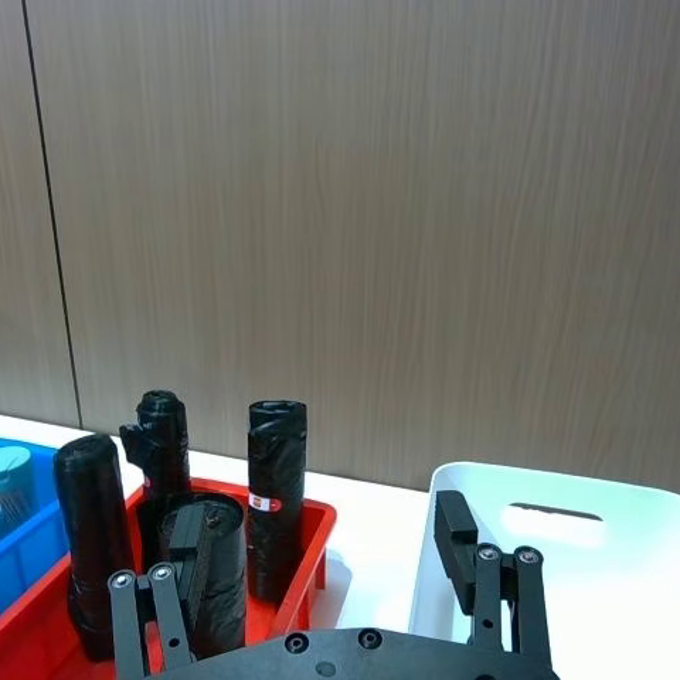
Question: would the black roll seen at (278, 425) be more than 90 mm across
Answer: no

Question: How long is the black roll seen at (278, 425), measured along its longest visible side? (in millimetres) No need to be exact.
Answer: 162

